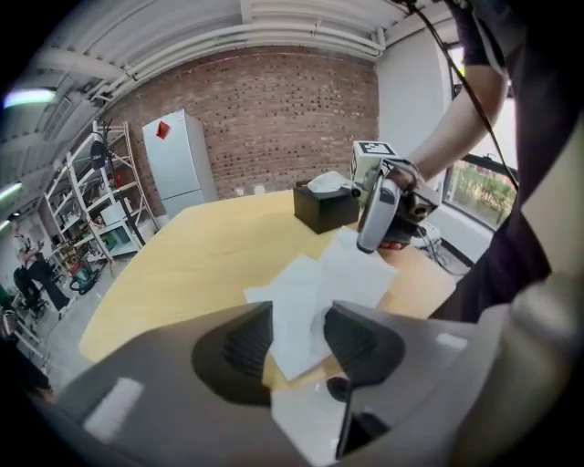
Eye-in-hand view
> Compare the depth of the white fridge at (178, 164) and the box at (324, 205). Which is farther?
The white fridge.
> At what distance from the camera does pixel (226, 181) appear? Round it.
Approximately 1.8 m.
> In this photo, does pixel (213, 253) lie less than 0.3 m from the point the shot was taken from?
Yes.
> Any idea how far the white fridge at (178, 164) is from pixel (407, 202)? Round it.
Approximately 1.7 m.
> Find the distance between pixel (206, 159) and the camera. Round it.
Approximately 1.4 m.
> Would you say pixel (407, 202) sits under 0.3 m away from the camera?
Yes.
